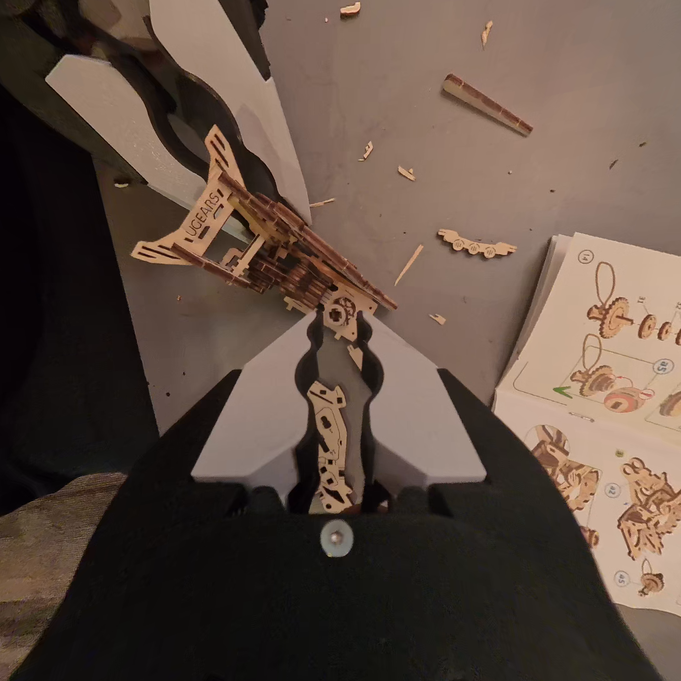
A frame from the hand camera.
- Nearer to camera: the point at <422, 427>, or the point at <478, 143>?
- The point at <422, 427>.
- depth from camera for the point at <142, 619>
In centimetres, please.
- 4.1 centimeters.
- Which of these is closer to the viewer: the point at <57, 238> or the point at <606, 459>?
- The point at <606, 459>.
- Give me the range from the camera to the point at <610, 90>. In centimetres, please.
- 14.5 centimeters.
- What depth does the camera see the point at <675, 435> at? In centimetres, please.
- 14.7 centimeters.
